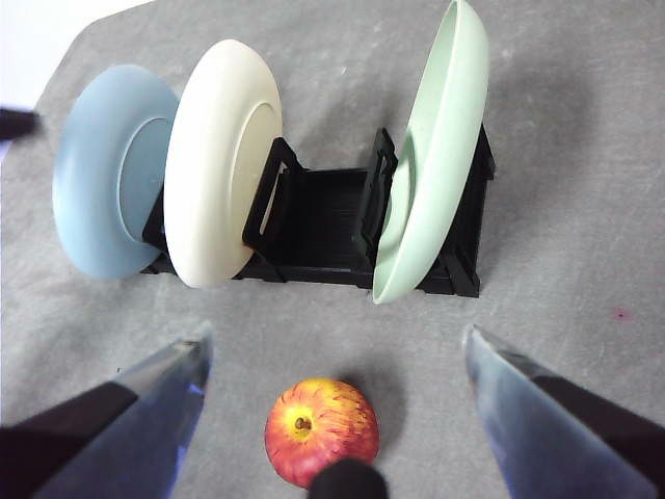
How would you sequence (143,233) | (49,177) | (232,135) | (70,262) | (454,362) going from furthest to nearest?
(49,177) → (70,262) → (143,233) → (454,362) → (232,135)

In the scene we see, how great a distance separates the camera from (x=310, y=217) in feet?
1.500

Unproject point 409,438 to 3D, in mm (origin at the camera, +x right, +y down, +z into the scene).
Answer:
(49, 134, 332)

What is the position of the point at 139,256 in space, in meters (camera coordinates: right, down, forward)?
(-0.191, 0.008, 0.447)

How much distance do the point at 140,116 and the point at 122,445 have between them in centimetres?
37.5

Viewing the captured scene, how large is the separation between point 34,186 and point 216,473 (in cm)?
57.2

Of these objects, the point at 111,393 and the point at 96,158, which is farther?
the point at 96,158

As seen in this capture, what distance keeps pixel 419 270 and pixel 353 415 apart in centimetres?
11.1

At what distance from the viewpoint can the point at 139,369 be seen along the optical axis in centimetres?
10.1

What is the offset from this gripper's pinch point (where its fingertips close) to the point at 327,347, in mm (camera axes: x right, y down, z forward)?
(-11, 57, 256)

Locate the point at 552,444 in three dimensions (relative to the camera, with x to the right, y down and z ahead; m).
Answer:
(0.040, 0.038, 0.090)

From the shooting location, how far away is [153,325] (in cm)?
48.2

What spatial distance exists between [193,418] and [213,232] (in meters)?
0.224

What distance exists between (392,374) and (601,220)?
0.190m

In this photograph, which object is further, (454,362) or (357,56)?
(357,56)

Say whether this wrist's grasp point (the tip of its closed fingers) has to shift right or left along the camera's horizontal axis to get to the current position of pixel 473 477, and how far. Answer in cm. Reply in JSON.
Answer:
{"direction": "right", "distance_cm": 8.6}

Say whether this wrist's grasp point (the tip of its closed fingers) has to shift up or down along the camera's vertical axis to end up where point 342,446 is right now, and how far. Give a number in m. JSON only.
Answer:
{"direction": "down", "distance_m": 0.096}

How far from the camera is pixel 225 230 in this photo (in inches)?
13.46

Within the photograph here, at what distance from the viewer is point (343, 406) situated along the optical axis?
300mm

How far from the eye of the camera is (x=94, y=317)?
52.7 centimetres

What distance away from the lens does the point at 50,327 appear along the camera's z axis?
0.553 m

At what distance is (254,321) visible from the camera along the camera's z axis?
43.3cm

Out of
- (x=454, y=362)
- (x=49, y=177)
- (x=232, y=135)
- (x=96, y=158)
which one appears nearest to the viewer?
(x=232, y=135)

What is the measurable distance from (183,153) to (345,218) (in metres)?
0.183

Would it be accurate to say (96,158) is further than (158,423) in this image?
Yes

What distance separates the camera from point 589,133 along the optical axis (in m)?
0.374

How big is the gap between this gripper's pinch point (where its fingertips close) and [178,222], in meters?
0.202
